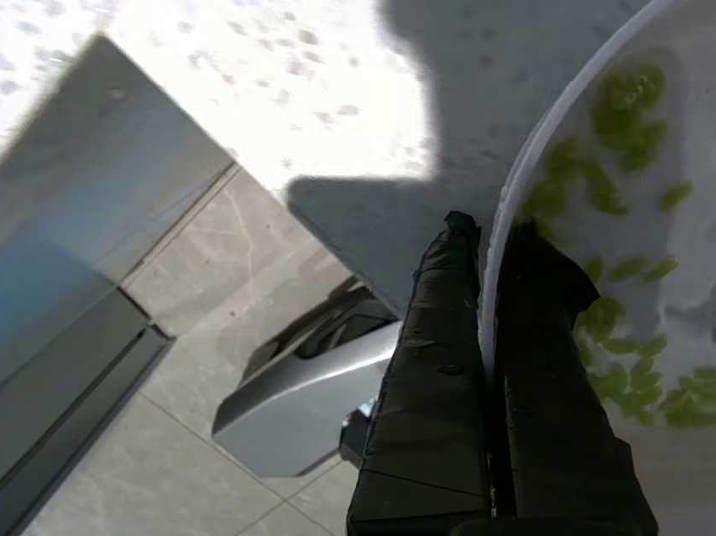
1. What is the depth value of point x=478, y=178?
That's 5.2 inches.
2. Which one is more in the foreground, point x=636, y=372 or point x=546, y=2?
It looks like point x=546, y=2 is nearer.
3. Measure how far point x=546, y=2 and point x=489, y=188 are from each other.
Just about 1.7 inches.
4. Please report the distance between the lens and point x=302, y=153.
Roughly 5.3 inches.
